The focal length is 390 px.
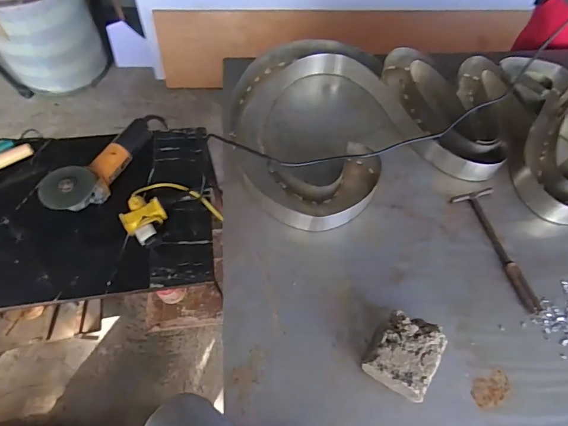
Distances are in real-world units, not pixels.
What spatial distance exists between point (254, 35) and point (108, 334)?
4.376ft

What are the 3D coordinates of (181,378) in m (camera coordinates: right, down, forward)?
(-0.329, 0.533, 1.277)

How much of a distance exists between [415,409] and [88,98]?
1.88 metres

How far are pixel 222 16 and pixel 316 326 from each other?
4.933 feet

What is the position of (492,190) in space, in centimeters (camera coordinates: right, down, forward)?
(38.6, -4.2, 71.2)

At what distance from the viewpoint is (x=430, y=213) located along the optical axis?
0.69m

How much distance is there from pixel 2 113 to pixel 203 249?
1421mm

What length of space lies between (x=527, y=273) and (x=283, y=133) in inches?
19.75

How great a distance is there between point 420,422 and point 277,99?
0.63 metres

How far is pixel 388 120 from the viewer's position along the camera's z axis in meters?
0.80

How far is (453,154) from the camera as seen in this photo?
0.75 meters

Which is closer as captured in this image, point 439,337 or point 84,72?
point 439,337

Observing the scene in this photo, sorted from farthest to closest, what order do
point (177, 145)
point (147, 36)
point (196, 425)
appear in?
point (147, 36) > point (177, 145) > point (196, 425)

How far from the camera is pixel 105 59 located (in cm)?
184.0

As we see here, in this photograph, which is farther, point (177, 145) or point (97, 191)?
point (177, 145)

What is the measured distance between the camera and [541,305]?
0.61 metres

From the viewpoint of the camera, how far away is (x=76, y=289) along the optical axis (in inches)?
31.51

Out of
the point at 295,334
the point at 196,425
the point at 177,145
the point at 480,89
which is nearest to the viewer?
the point at 196,425

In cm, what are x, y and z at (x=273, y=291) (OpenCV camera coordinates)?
(-1.6, 12.2, 61.5)

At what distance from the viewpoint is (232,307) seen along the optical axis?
1.964ft

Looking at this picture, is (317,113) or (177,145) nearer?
(317,113)

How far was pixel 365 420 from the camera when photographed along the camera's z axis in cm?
52.8

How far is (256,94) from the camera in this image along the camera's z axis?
82.4 centimetres
